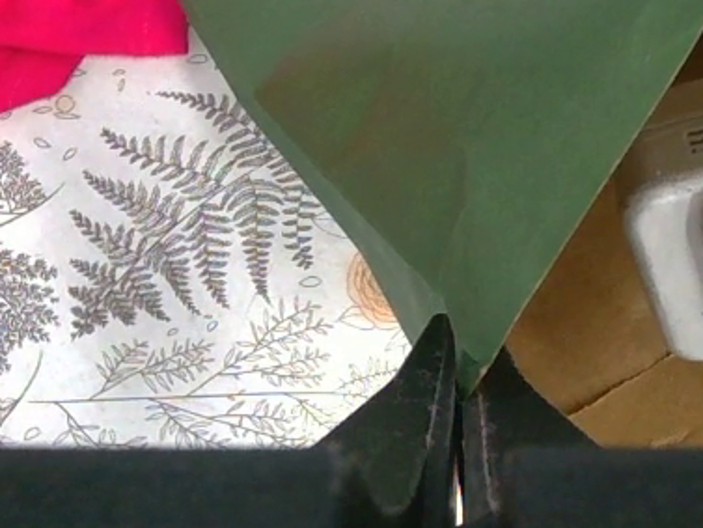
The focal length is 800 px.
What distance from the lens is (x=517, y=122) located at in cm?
12.6

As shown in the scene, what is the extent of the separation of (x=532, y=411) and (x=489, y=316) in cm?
2.2

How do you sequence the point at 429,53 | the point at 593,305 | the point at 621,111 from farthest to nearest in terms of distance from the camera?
the point at 593,305 > the point at 429,53 > the point at 621,111

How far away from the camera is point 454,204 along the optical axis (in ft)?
0.422

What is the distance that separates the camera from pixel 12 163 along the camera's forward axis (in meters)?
0.364

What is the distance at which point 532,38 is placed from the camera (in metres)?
0.131

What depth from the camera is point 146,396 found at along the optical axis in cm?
36.7

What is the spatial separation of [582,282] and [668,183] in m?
0.122

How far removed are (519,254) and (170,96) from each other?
0.907 feet

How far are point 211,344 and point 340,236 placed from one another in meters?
0.073

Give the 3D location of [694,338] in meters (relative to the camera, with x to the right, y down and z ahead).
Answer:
(0.054, 0.012, 0.120)

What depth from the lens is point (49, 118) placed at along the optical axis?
36.3 cm

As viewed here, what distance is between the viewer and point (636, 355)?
8.70 inches

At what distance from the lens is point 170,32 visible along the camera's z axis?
353 mm

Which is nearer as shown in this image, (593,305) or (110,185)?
(593,305)

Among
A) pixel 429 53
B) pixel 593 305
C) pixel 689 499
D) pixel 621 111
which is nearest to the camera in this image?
pixel 689 499

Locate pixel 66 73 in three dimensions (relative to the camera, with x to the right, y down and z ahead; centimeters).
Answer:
(-11.8, -8.1, 35.6)

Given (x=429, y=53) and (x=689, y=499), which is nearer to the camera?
(x=689, y=499)

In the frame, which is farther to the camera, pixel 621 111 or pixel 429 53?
pixel 429 53

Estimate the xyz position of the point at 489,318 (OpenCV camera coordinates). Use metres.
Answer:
(0.020, 0.008, 0.114)

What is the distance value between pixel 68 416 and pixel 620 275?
250mm

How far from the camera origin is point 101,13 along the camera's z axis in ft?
1.151

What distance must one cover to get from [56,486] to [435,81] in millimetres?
119
